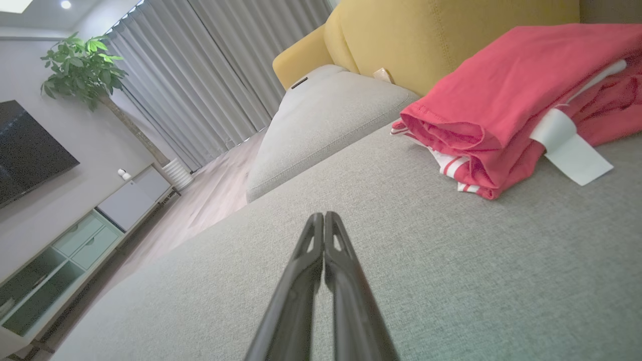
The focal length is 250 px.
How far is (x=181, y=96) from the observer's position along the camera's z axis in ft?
11.490

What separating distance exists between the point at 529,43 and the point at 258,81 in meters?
3.765

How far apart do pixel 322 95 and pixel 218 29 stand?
302.9 cm

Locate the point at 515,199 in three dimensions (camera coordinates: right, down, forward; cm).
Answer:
(14.7, -0.1, 18.4)

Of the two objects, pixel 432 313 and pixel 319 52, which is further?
pixel 319 52

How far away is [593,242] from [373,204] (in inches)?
6.37

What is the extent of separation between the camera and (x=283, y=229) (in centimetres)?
30.9

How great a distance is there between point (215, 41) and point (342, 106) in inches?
132.84

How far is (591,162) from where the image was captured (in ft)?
0.548

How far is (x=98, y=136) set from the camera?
2720 millimetres

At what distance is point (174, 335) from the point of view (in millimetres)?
265

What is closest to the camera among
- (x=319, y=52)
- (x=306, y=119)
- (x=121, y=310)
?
(x=121, y=310)

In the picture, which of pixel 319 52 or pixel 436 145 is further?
pixel 319 52

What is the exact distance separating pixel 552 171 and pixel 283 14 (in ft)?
12.474

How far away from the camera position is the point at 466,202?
203 millimetres

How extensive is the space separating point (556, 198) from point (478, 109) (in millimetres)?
89

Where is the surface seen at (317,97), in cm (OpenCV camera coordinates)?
(-1.6, -44.3, 105.8)

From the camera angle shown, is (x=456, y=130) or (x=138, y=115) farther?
(x=138, y=115)

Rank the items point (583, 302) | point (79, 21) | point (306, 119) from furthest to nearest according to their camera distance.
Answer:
point (79, 21), point (306, 119), point (583, 302)

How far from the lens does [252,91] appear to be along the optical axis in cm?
352.7

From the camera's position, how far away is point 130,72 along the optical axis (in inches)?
130.37

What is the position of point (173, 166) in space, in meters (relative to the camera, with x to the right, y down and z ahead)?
(-1.932, -0.441, 3.204)

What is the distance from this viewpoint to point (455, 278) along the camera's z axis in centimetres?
16.4
